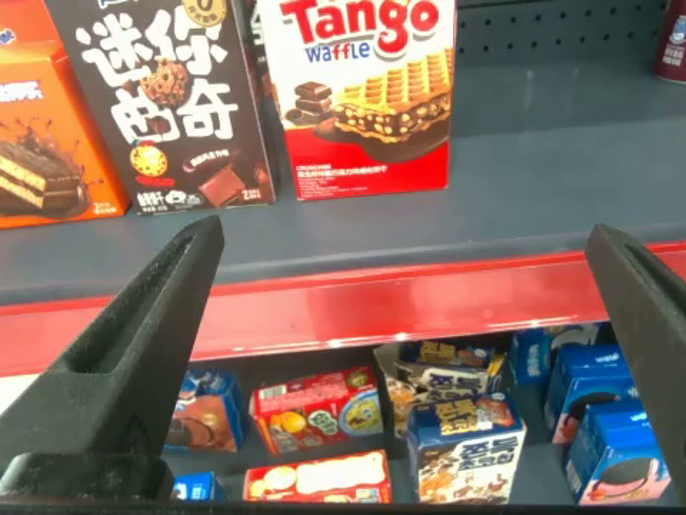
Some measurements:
distance from camera to the red-and-white wafer box at pixel column 368, row 93? Answer in a sentence.
Seen from the camera, the red-and-white wafer box at pixel column 368, row 93 lies at a depth of 261 millimetres.
distance from camera to the spot at column 492, row 245? Answer in a sentence.
Seen from the camera, the spot at column 492, row 245 lies at a depth of 255 millimetres.
distance from camera to the dark brown cookie box at pixel column 167, row 106? Answer in a sentence.
Seen from the camera, the dark brown cookie box at pixel column 167, row 106 lies at a depth of 265 millimetres.
distance from camera to the spot at column 678, row 33? Answer in a sentence.
Seen from the camera, the spot at column 678, row 33 lies at a depth of 384 millimetres.
